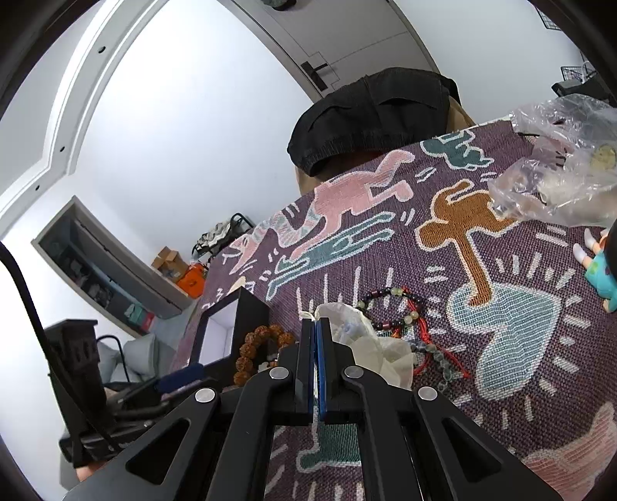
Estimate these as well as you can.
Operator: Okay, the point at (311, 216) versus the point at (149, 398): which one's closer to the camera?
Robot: The point at (149, 398)
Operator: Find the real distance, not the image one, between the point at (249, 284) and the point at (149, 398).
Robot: 29.6 centimeters
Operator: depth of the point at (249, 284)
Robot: 44.7 centimeters
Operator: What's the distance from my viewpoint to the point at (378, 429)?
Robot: 5.2 centimeters
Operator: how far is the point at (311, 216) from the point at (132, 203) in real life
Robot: 240.7 centimeters
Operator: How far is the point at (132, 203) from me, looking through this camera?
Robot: 188.5 centimeters
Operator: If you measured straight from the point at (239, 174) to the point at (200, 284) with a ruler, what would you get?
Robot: 142.0 centimeters
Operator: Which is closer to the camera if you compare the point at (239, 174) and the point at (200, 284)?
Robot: The point at (239, 174)
